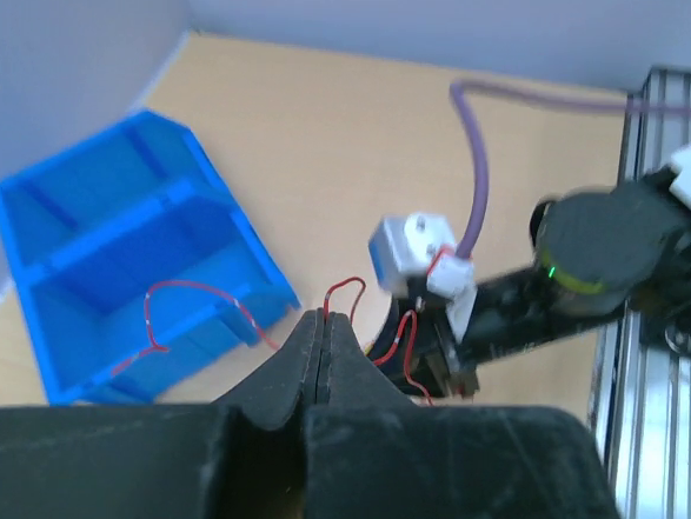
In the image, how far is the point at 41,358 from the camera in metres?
0.418

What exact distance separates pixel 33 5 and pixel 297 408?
2.246 ft

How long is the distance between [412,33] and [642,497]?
0.650 meters

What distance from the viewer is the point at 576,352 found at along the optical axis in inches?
18.83

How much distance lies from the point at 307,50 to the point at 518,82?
1.099 feet

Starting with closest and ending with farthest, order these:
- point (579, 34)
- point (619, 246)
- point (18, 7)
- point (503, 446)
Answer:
point (503, 446) < point (619, 246) < point (18, 7) < point (579, 34)

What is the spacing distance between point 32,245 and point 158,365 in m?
0.218

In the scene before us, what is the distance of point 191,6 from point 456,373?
0.796 metres

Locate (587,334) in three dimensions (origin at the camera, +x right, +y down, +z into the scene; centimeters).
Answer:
(25.8, 8.0, 48.6)

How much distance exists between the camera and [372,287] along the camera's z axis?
54.0 cm

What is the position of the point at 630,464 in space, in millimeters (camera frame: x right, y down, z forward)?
(267, 192, 423)

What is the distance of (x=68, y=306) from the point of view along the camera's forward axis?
49.9cm

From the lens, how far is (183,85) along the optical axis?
74.5 centimetres

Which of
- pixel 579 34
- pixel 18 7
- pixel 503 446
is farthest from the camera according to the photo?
pixel 579 34

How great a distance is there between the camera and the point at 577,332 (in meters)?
0.305

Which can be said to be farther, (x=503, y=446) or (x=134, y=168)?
(x=134, y=168)

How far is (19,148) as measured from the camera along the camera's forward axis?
57.6cm

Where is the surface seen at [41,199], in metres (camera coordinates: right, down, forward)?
(-0.374, -0.074, 0.563)

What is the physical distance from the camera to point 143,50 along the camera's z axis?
728 mm

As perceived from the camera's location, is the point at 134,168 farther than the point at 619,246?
Yes

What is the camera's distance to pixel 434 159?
619mm

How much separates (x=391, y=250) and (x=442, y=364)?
0.093 m

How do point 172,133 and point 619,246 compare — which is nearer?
point 619,246
